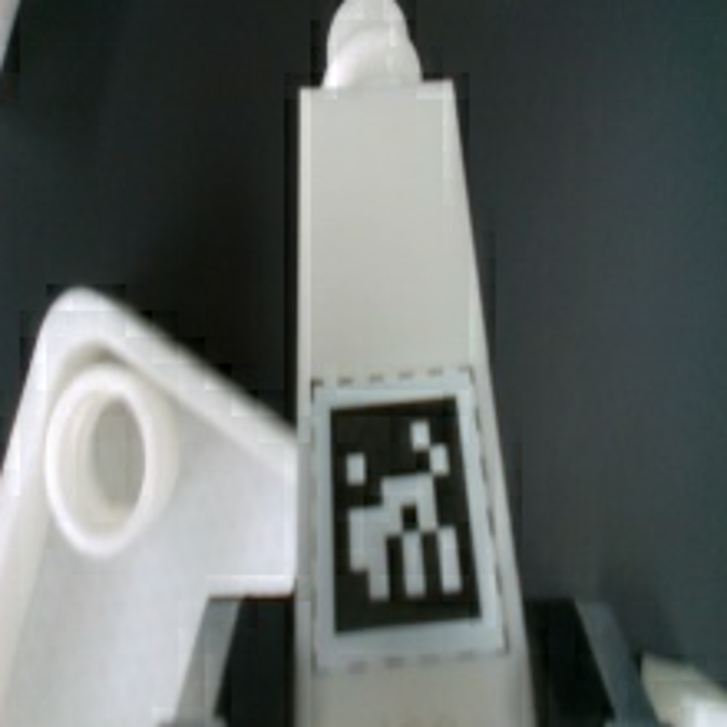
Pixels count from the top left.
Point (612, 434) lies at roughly 0.204 meters from the camera.
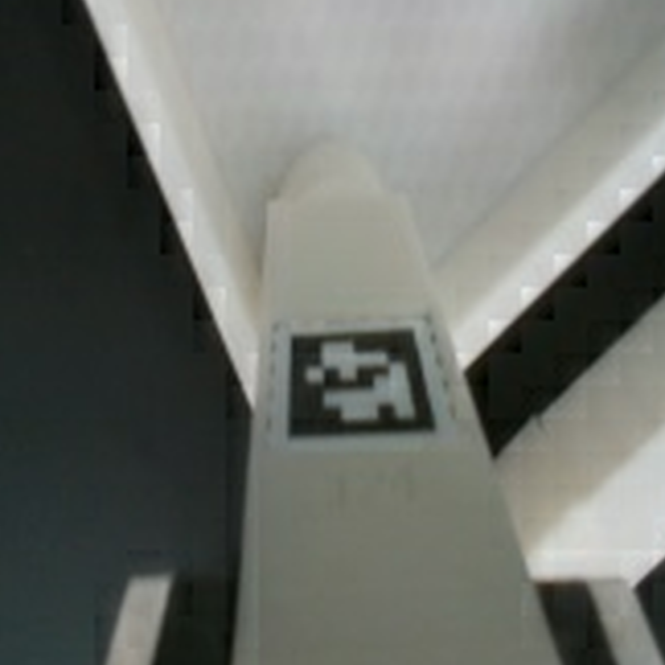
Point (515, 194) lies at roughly 0.176 meters from the camera.
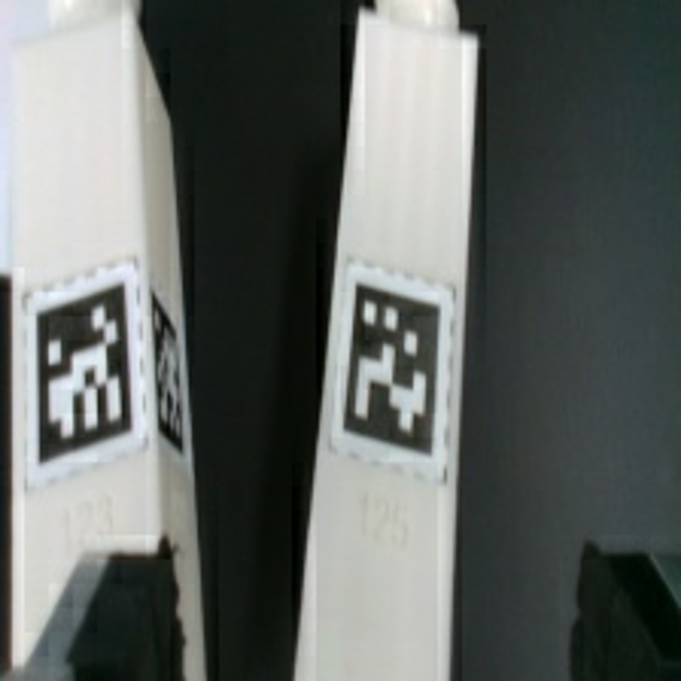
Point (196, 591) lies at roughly 0.125 meters from the camera.
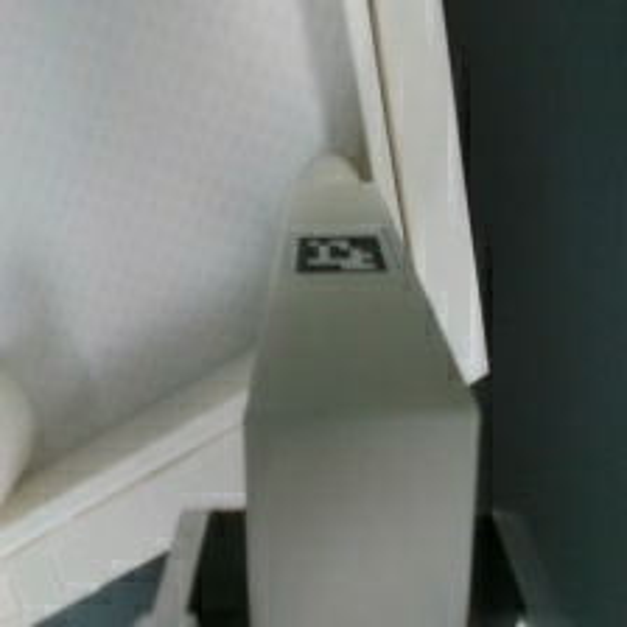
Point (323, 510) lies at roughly 0.061 meters from the camera.
